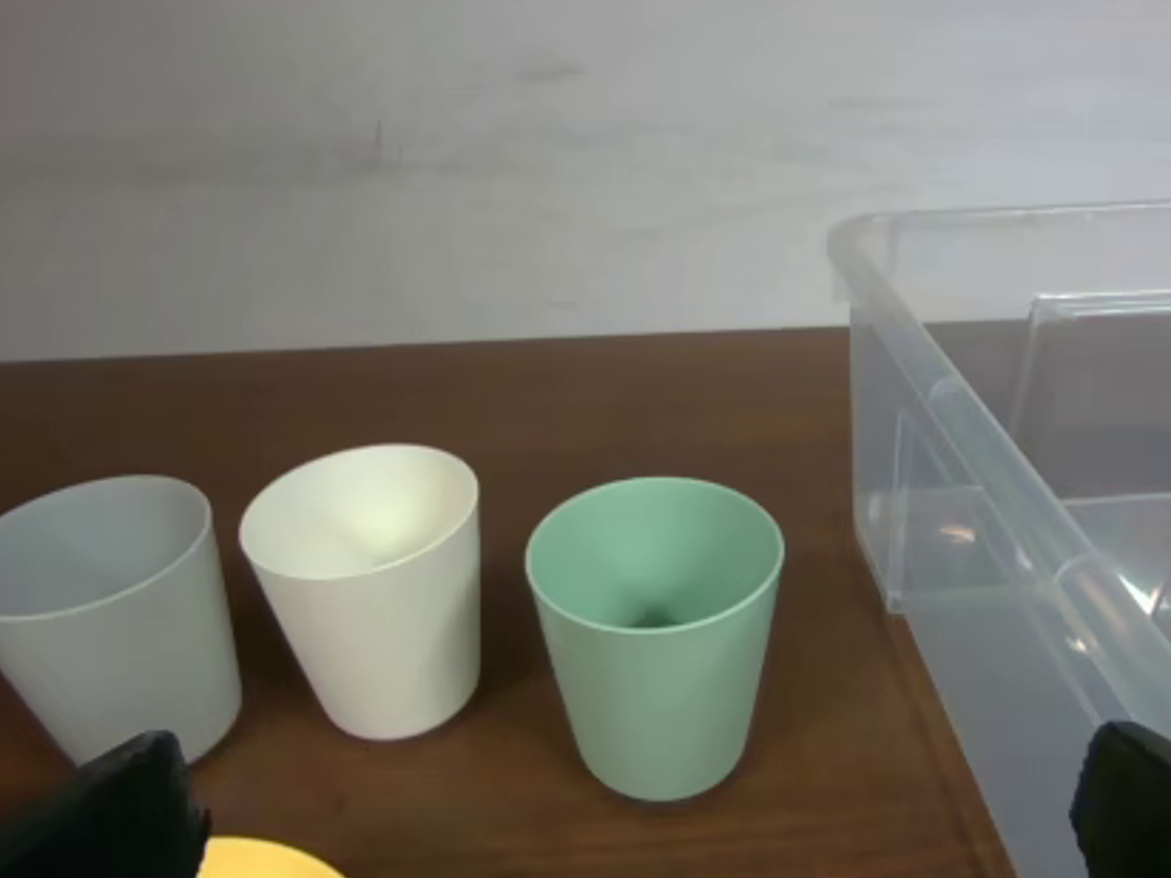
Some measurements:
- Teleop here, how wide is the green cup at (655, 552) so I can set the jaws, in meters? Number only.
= 0.067
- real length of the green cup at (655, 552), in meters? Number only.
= 0.101
